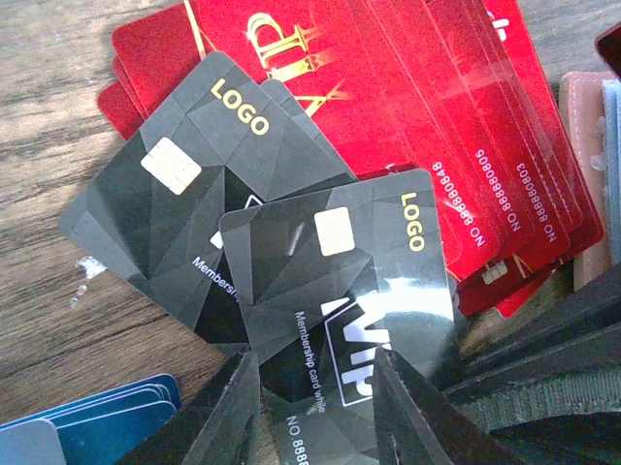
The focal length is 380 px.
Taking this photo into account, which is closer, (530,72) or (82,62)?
(82,62)

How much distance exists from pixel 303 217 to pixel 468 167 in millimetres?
51

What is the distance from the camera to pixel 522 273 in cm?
11.8

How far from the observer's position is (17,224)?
0.081 m

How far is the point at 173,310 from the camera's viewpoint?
90 mm

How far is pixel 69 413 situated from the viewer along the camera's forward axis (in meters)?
0.081

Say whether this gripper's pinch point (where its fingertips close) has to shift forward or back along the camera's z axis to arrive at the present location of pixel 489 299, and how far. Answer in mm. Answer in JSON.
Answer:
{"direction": "forward", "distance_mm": 23}

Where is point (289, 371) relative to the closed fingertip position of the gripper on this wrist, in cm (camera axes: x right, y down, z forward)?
(-0.7, 0.0, 0.2)

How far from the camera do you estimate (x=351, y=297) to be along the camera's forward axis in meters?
0.097

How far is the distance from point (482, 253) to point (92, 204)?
0.332 feet

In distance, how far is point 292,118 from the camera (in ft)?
0.296

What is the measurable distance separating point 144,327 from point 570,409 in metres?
0.097

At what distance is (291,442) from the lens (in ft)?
0.329

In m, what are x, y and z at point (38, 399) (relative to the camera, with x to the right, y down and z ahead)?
(-0.060, 0.036, 0.082)

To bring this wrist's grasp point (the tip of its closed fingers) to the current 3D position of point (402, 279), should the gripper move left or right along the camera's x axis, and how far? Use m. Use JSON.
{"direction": "right", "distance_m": 0.022}

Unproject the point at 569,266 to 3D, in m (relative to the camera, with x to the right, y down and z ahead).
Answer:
(0.095, 0.012, 0.140)

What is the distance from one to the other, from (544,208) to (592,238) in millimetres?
25

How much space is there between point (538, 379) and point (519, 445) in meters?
0.023

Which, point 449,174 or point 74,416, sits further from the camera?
point 449,174

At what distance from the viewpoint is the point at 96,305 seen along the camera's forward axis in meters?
0.086

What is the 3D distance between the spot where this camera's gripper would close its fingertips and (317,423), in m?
0.016

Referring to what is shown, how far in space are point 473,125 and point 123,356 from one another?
11.0cm

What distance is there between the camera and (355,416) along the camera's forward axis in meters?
0.102

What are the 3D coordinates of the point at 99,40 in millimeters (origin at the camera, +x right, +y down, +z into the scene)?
(-50, -45, 86)
